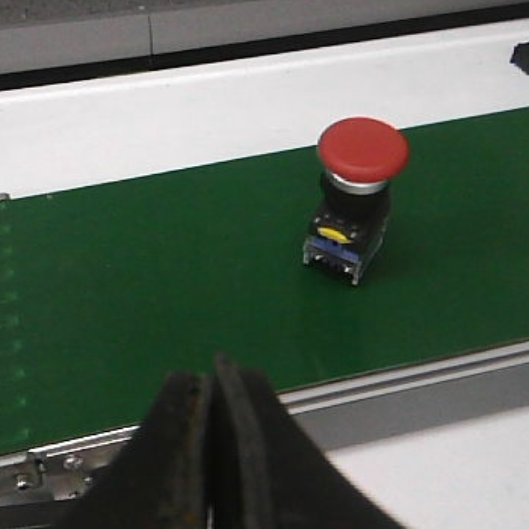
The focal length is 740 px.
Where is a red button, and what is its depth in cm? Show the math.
Pixel: (360, 147)
Opposite edges: (318, 150), (407, 150)
Size in the image = 407 - 318 = 89 px
Real size ≈ 3.6 cm
Distance from the camera = focal length × real size / size in the image = 740 × 3.6 / 89 = 29.9 cm
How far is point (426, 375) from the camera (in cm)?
34.2
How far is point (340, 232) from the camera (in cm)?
33.5
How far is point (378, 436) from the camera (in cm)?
38.8
